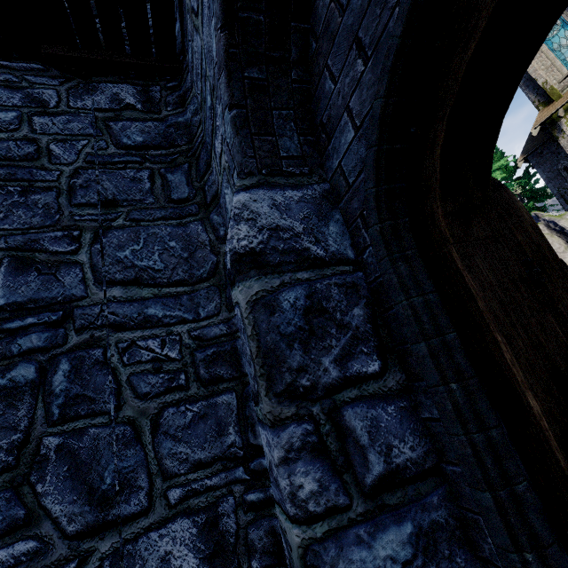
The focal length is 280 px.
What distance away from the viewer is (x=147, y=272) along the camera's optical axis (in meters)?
2.97

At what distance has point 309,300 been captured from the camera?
5.02 ft

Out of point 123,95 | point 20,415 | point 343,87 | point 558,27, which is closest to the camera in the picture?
point 343,87

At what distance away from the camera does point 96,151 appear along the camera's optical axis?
11.1 feet

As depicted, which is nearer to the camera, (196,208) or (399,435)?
(399,435)

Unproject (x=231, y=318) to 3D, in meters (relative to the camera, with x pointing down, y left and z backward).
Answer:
(0.34, 0.53, -2.87)

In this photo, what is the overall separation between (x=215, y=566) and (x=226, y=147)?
3.18 meters

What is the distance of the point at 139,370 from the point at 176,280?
942 millimetres

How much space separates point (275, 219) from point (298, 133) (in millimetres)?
721

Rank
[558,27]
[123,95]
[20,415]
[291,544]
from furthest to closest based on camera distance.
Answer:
1. [558,27]
2. [123,95]
3. [20,415]
4. [291,544]

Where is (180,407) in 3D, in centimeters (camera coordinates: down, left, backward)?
(112, 94, -257)

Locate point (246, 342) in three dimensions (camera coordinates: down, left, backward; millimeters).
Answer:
(321, 208, -1566)

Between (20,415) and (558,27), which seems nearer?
(20,415)

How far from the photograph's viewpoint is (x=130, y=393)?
251 centimetres

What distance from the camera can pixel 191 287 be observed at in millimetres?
3037

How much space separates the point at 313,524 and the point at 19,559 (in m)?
2.30

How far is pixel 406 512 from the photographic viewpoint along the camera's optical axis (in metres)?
1.25

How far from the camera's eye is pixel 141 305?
2828 millimetres

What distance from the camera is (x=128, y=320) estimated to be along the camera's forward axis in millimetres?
2742

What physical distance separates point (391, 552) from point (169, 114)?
4.80 meters

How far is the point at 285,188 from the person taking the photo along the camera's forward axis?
1.80 m

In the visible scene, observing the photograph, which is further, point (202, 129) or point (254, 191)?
point (202, 129)

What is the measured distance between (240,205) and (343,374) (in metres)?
1.11
